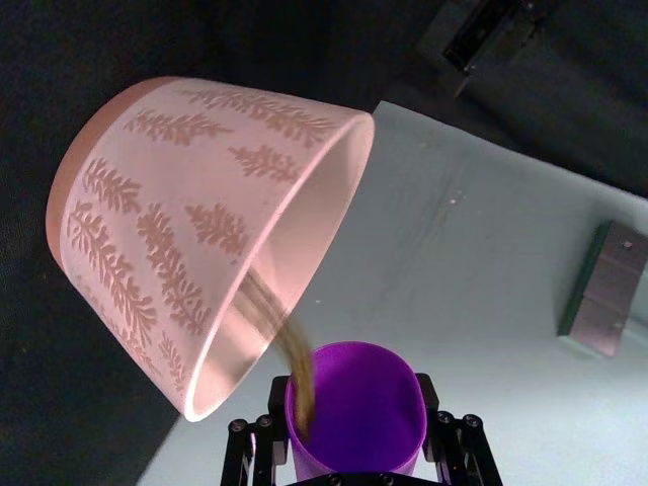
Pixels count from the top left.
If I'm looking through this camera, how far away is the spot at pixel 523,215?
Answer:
The spot at pixel 523,215 sits about 816mm away.
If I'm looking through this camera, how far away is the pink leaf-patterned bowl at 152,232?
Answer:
The pink leaf-patterned bowl at 152,232 sits about 107mm away.
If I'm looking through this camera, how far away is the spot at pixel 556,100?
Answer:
The spot at pixel 556,100 sits about 739mm away.
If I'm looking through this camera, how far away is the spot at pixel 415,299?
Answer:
The spot at pixel 415,299 sits about 764mm away.
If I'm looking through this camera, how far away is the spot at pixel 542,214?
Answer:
The spot at pixel 542,214 sits about 817mm away.
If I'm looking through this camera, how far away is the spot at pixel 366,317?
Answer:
The spot at pixel 366,317 sits about 754mm away.
